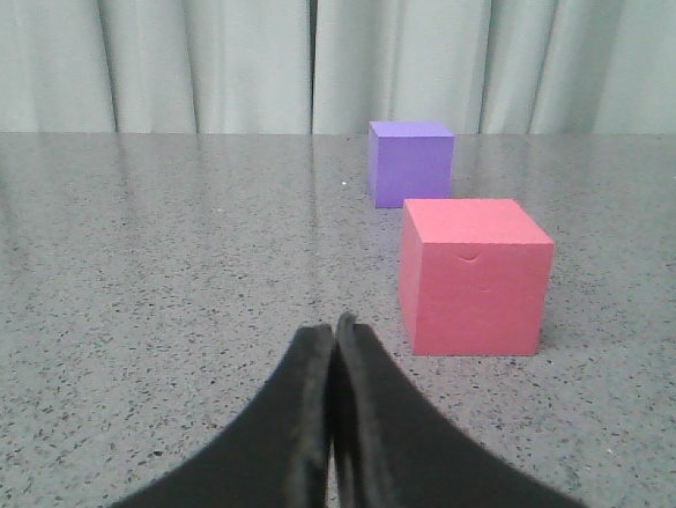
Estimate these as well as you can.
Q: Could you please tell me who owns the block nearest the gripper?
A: I'm sorry, but I can't tell who owns it from a photo.
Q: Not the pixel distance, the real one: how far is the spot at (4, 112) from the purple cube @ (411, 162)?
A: 50.7 cm
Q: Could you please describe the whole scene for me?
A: Two plain blocks, one pinkish-red and one purple, sit on a speckled grey surface with pale curtain-like folds behind it. The dark, tapered tips of a gripper reach in from the bottom of the view.
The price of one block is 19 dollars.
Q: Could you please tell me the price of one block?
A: 19 dollars
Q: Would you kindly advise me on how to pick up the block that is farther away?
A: Please approach it slowly, avoid bumping the nearer block, and grip it evenly on two opposite sides.
